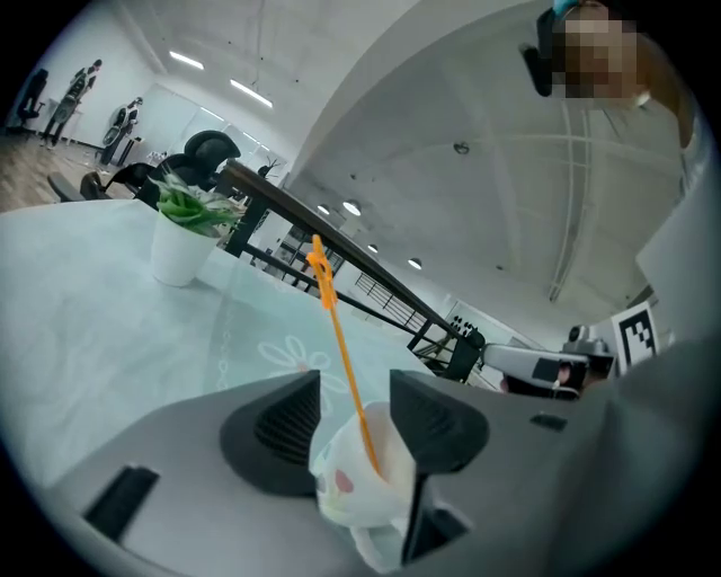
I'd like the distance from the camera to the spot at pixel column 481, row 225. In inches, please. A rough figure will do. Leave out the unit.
128

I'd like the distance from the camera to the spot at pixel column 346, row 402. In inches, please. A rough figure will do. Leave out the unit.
9

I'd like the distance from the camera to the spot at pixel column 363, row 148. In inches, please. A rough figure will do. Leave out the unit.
124

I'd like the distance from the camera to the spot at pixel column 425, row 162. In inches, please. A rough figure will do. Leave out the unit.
106

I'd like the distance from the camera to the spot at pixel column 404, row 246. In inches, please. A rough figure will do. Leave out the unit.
243

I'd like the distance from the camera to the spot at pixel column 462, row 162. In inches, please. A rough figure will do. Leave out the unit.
86

